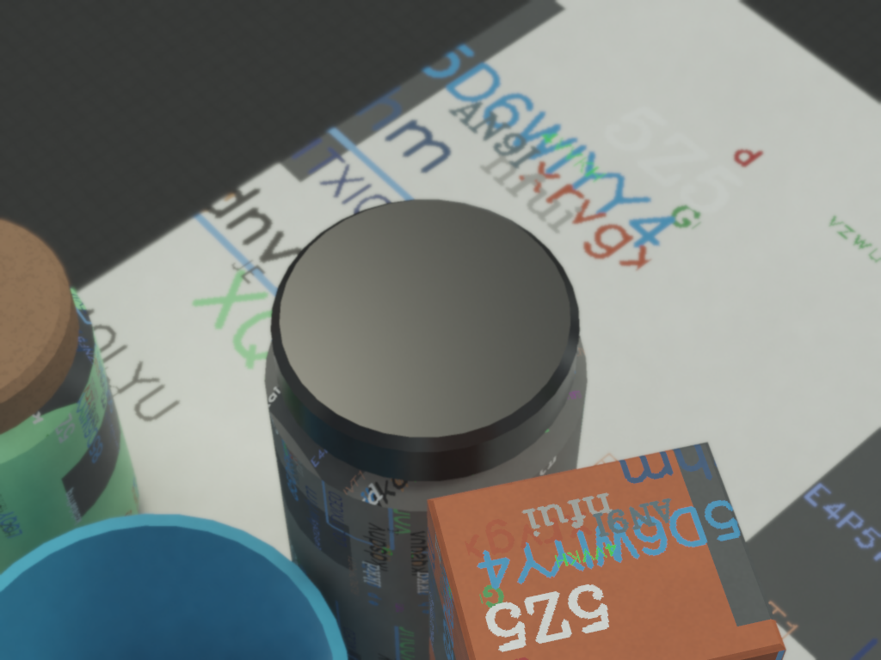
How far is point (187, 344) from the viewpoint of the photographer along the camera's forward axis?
0.514 metres

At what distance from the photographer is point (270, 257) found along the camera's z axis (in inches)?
20.94

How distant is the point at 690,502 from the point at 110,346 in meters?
0.286

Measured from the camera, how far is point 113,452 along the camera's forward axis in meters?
0.442

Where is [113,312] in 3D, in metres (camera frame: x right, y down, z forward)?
(-0.097, -0.005, 0.520)

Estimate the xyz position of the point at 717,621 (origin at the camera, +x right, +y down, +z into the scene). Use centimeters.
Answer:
(4.0, 4.2, 25.0)

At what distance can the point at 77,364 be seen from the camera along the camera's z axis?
1.346ft

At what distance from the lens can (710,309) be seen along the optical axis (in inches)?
20.49

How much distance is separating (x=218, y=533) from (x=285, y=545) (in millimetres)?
97

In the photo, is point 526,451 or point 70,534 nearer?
point 526,451

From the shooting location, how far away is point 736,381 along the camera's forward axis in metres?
0.506

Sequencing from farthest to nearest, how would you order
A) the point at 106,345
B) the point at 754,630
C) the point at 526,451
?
the point at 106,345 > the point at 526,451 > the point at 754,630

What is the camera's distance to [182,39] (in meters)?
1.440

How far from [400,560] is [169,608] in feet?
0.272

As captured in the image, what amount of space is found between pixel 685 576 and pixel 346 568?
0.420ft

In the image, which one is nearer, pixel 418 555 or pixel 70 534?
pixel 418 555

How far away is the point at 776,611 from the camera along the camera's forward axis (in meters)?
0.464

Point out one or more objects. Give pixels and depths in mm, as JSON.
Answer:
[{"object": "jar", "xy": [413, 396], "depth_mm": 330}]
